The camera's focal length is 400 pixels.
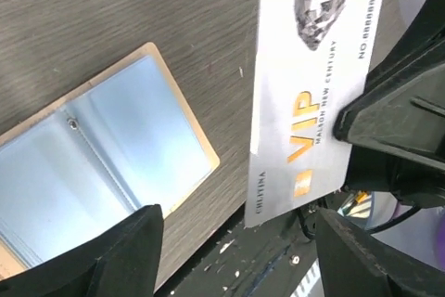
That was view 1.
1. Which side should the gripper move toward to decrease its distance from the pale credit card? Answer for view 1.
right
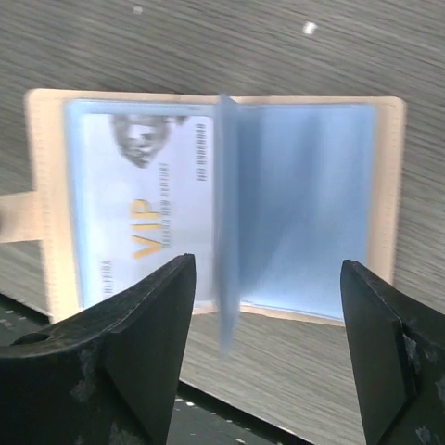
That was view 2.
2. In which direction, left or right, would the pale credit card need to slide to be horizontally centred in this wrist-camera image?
right
